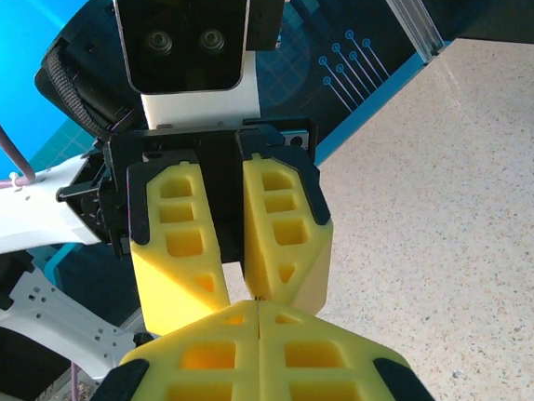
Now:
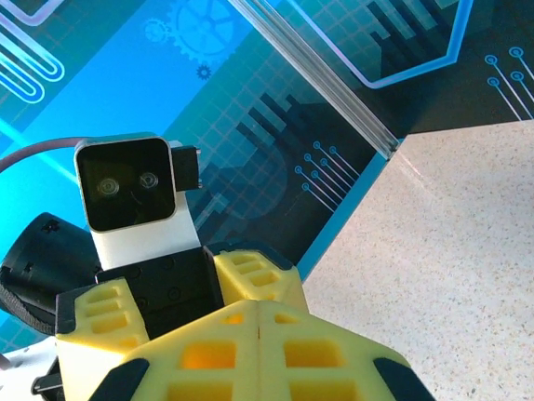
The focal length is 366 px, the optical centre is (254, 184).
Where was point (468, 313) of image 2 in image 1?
[449, 249]
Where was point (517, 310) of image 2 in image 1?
[497, 259]
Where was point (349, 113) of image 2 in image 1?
[395, 0]
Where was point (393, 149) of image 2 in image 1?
[434, 52]
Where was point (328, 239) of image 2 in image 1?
[339, 141]
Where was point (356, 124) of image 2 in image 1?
[401, 15]
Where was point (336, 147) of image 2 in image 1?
[370, 40]
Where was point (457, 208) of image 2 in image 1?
[478, 140]
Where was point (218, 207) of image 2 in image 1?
hidden
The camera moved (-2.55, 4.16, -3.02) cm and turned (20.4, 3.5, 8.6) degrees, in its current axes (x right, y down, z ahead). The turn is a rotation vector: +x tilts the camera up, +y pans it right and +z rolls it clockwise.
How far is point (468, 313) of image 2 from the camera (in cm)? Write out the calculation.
Same point in image 1: (449, 249)
Lens distortion: small
With the camera's turn undone = (449, 249) rotated by (-20.4, -3.5, -8.6) degrees = (461, 360)
Parallax in y = 360 − 313 = 47 px
Pixels from centre = 360 − 184 = 176 px
Depth = (focal length × move down − pixels from centre × move ahead) / parallax = (366 × 4.16 − 176 × (-3.02)) / 47 = (1522.56 − (-531.52)) / 47 = 2054.08 / 47 = 43.7 cm
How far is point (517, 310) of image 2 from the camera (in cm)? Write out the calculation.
Same point in image 1: (497, 259)
Lens distortion: small
With the camera's turn undone = (497, 259) rotated by (-20.4, -3.5, -8.6) degrees = (514, 363)
Parallax in y = 363 − 310 = 53 px
Pixels from centre = 363 − 184 = 179 px
Depth = (focal length × move down − pixels from centre × move ahead) / parallax = (366 × 4.16 − 179 × (-3.02)) / 53 = (1522.56 − (-540.58)) / 53 = 2063.14 / 53 = 38.9 cm
